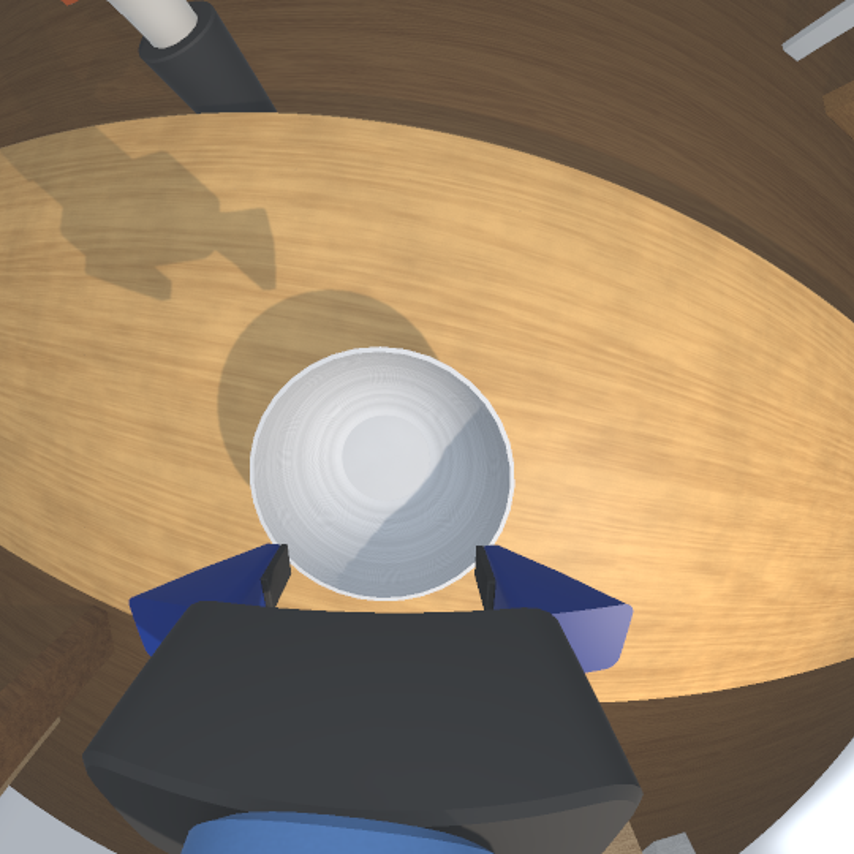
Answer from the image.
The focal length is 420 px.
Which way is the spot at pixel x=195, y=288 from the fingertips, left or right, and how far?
17.0cm to the left
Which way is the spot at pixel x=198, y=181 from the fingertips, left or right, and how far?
17.4cm to the left
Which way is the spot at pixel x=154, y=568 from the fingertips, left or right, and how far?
25.1cm to the left
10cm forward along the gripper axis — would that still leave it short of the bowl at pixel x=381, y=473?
yep
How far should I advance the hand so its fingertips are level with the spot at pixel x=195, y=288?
approx. 20.0cm
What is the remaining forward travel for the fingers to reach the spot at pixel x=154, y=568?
approx. 19.6cm
